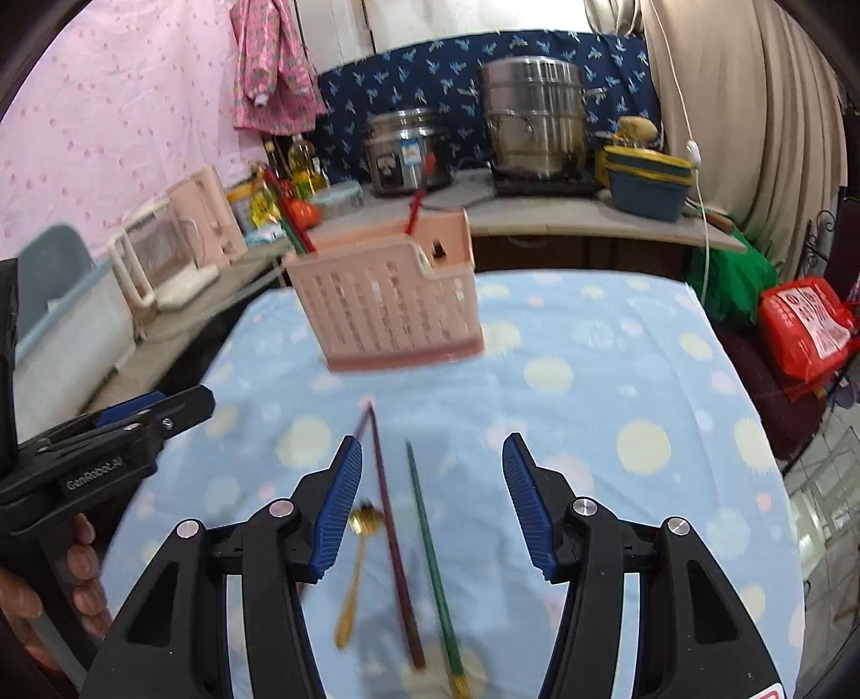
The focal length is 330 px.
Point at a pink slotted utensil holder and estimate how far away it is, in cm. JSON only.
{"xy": [386, 299], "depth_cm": 31.6}
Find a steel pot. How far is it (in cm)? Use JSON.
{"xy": [398, 144], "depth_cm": 76.1}
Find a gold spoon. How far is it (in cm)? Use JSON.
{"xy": [365, 520], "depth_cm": 23.0}
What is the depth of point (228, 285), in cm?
54.5
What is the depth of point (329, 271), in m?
0.299
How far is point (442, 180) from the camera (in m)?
0.878
